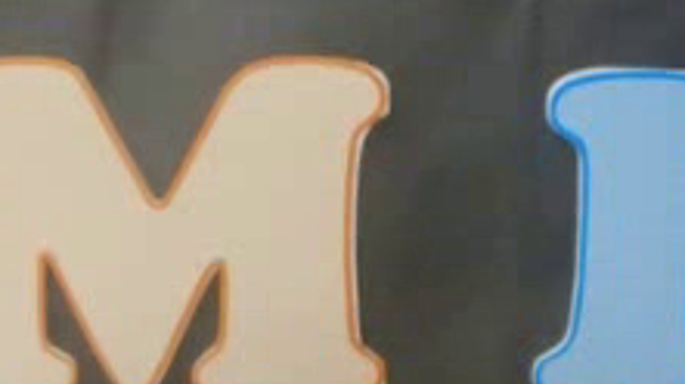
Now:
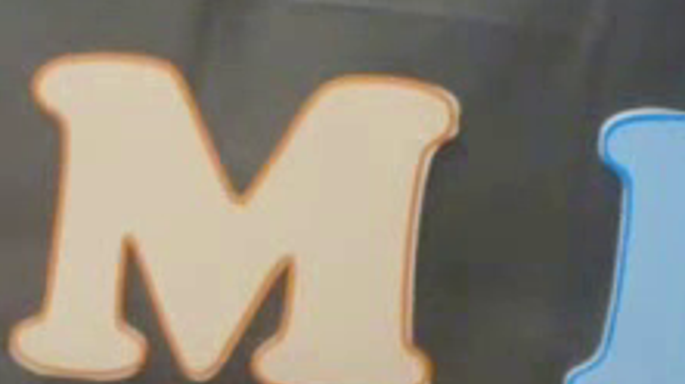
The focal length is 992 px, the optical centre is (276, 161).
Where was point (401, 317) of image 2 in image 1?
[346, 314]
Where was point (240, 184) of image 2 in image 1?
[157, 185]
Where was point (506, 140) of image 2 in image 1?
[446, 114]
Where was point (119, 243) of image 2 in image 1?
[37, 258]
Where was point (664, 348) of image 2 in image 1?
[638, 324]
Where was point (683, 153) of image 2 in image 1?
[640, 112]
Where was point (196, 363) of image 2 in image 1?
[132, 382]
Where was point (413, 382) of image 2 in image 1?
out of view
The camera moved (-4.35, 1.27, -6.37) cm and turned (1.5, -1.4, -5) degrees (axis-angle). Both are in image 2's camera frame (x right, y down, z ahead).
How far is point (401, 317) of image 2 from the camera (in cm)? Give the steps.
Same point in image 1: (346, 314)
Lens distortion: too large to triangulate
Estimated depth ≈ 82.7 cm
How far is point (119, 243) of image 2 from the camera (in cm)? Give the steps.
Same point in image 1: (37, 258)
Lens distortion: too large to triangulate
Estimated depth ≈ 84.7 cm
